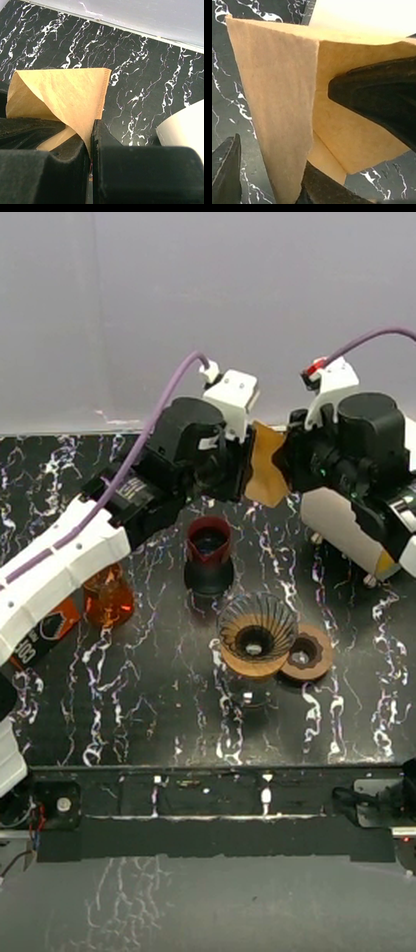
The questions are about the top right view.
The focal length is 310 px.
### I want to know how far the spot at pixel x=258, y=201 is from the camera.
41 cm.

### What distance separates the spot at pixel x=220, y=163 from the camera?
10 cm.

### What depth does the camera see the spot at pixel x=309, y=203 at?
8 cm.

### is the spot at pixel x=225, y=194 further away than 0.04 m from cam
Yes.

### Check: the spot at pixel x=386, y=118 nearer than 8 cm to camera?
No.

